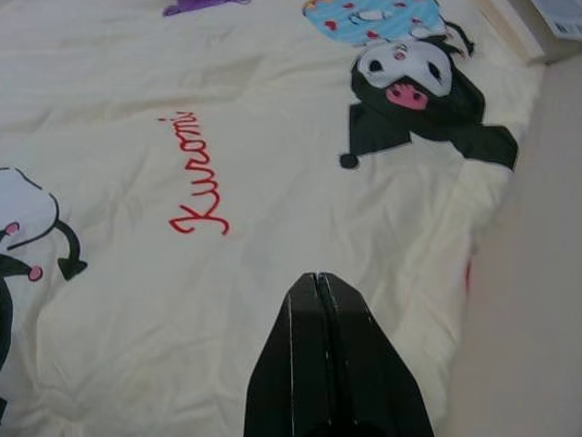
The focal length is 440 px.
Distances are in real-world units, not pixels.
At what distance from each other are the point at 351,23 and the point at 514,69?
17.9 cm

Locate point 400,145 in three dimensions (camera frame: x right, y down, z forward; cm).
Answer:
(9.3, -6.1, 38.6)

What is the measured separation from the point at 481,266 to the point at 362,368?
343 millimetres

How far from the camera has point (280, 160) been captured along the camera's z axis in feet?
1.217

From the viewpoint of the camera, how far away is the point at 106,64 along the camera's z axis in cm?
42.1

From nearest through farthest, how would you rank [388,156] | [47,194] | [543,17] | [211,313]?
[211,313], [47,194], [388,156], [543,17]

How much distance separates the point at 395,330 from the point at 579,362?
0.548 feet

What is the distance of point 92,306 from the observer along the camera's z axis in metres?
0.312

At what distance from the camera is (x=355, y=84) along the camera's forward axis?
0.422 m

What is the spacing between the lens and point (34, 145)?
36.1 centimetres

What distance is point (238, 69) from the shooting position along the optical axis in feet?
1.421

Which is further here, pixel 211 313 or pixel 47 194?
pixel 47 194

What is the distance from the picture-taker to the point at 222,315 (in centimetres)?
30.7

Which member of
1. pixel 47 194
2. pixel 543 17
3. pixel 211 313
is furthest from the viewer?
pixel 543 17

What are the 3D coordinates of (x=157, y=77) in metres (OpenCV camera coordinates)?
(-0.124, -0.130, 0.418)

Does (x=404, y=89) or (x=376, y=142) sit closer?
(x=376, y=142)

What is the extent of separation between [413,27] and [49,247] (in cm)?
40.0

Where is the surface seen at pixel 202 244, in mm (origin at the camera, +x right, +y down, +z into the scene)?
(-65, 20, 330)

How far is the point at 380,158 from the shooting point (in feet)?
1.227

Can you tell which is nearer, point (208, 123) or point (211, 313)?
point (211, 313)

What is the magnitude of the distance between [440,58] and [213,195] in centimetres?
27.2

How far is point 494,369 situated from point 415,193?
0.483 feet

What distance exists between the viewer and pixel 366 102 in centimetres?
40.8
